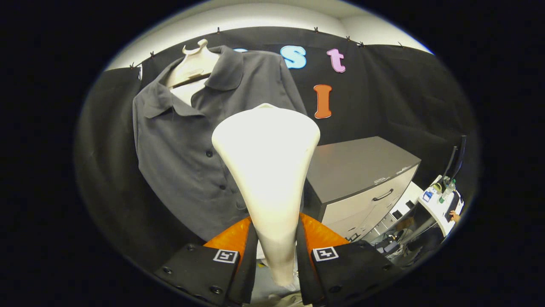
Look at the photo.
Prompt: Any grey drawer cabinet in view? (yes/no)
Response: Yes.

Prompt: Which has the lower depth value, pixel column 334, row 164 or pixel column 223, row 83?
Response: Pixel column 223, row 83.

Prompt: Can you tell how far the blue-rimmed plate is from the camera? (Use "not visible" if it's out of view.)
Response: not visible

Prompt: Which is closer: pixel column 319, row 160, pixel column 352, row 195?
Response: Pixel column 352, row 195.

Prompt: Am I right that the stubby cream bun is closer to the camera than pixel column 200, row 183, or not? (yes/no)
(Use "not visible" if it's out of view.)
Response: not visible

